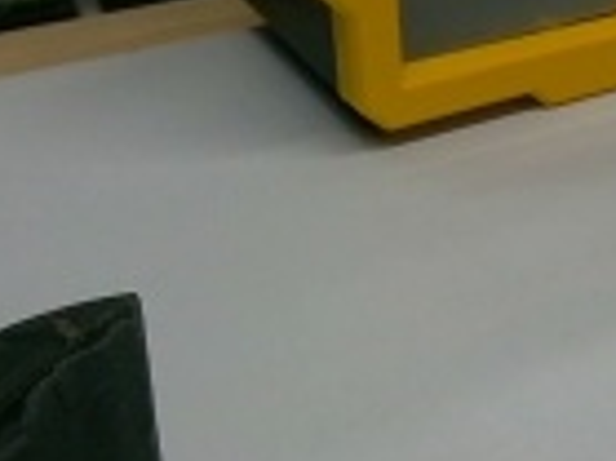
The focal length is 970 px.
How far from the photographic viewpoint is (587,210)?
0.303 metres

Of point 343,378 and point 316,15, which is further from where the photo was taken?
point 316,15

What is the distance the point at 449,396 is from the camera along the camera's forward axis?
24.2 centimetres

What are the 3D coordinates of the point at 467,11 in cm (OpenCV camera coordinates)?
(5.6, -7.7, 34.0)

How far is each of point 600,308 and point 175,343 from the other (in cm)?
11.7

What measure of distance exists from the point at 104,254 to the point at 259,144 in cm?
7.4

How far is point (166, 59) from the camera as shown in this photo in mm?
417

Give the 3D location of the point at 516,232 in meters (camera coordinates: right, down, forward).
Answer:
(0.065, 0.000, 0.296)

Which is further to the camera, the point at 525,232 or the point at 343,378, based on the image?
the point at 525,232

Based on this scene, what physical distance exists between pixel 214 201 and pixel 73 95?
3.88 inches

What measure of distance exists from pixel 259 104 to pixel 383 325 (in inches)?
5.42

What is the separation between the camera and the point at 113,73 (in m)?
0.409

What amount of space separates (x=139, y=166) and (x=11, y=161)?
0.139 feet

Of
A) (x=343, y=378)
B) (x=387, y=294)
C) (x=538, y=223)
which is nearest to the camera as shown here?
(x=343, y=378)

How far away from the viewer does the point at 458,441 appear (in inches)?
9.03

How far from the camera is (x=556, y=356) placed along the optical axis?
0.248 metres

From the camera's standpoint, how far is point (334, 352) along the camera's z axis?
0.855ft

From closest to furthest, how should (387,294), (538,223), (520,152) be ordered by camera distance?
(387,294) < (538,223) < (520,152)

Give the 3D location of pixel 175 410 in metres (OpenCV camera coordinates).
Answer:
(-0.032, 0.045, 0.250)

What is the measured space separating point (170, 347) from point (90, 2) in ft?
4.879

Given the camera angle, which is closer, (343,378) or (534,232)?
(343,378)

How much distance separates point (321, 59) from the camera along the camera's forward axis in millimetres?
355

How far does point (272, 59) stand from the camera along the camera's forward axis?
0.411m
